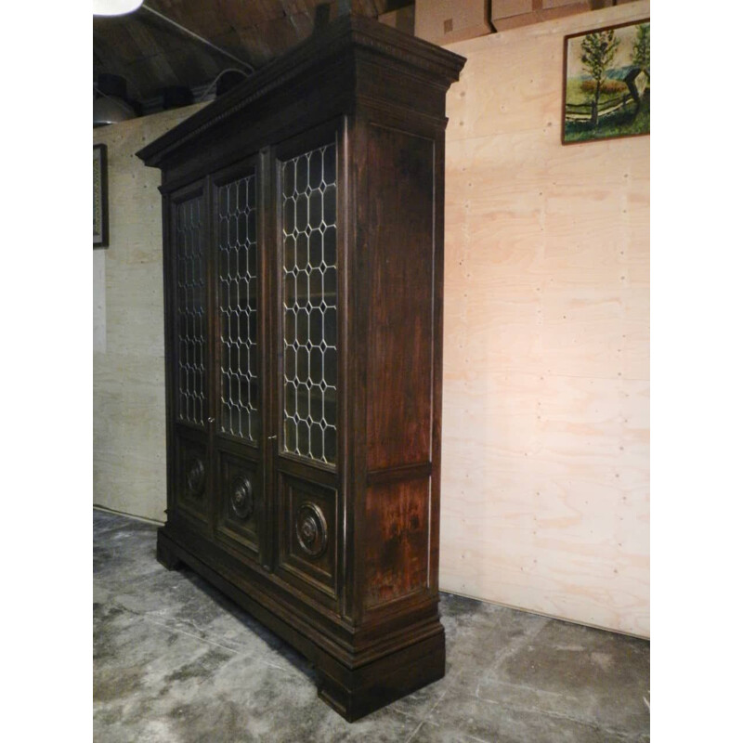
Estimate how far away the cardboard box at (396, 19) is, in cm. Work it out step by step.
Edges: (378, 17), (415, 17)
Real span ≈ 18.7 cm
Span in the image = 415 − 378 = 37 px
Focal length ≈ 610 px
Distance = focal length × real span ÷ span in the image = 610 × 18.7 ÷ 37 = 308.3 cm
